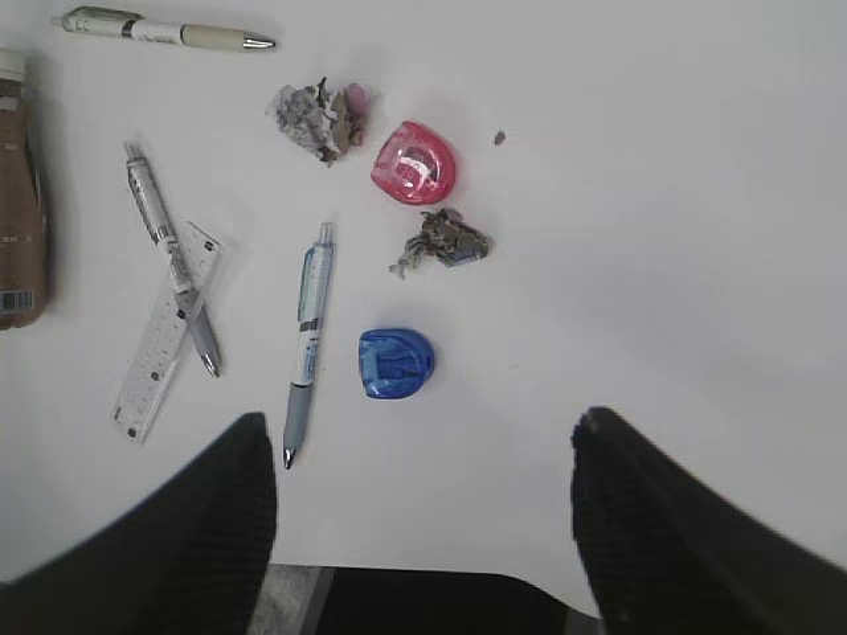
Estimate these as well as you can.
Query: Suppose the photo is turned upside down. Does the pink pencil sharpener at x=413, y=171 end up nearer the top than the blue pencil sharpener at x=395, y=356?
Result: No.
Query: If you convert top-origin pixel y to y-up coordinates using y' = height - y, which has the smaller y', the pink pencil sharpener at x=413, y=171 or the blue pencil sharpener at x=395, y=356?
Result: The blue pencil sharpener.
